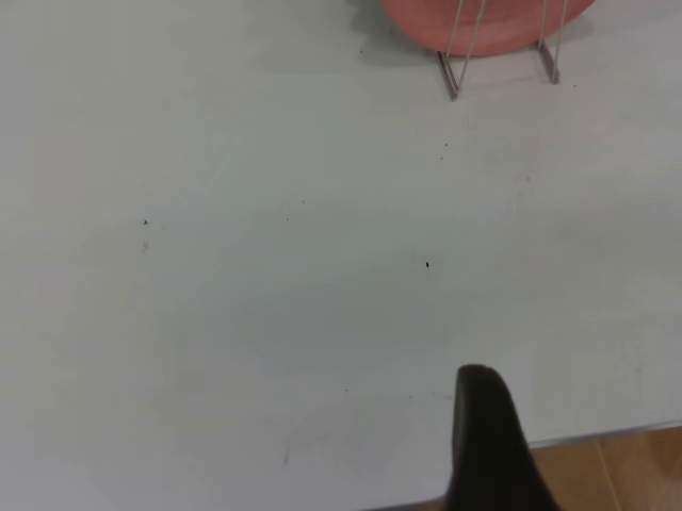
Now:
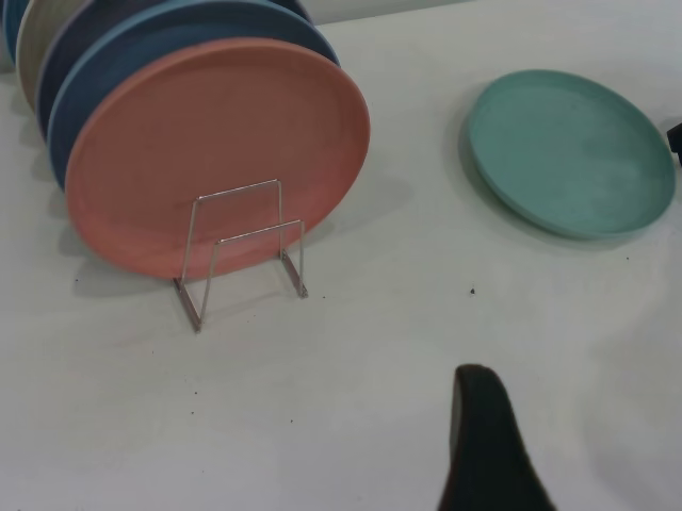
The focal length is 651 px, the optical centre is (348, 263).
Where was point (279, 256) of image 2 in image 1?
[537, 46]
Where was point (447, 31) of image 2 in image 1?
out of view
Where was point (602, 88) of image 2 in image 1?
out of view
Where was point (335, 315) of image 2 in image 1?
[583, 102]
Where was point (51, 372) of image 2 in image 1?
[336, 114]
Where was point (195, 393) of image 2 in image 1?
[446, 146]
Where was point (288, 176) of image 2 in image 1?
out of view
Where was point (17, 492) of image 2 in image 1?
[305, 191]
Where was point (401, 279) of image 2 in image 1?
[657, 78]
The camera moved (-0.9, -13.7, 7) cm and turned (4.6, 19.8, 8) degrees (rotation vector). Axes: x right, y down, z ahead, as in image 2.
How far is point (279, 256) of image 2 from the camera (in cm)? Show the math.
Same point in image 1: (537, 46)
Lens distortion: small
Without the rotation = (537, 46) rotated by (-4.6, -19.8, -8) degrees = (279, 101)
Parallax in y = 101 - 256 = -155 px
Pixels from centre = 101 - 263 = -162 px
Depth = (focal length · move down - pixels from centre · move ahead) / parallax = (651 · (-13.7) - (-162) · 7) / (-155) = (-8918.7 - (-1134)) / (-155) = -7784.7 / (-155) = 50.2 cm
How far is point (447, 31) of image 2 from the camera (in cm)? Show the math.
Same point in image 1: out of view, so can't triangulate
Depth ≈ 70.7 cm
